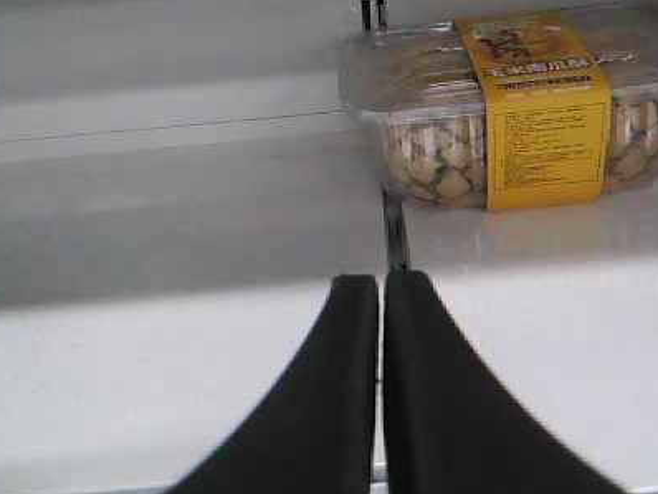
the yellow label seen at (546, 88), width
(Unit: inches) 2.8 in
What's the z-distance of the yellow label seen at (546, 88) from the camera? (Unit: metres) 0.476 m
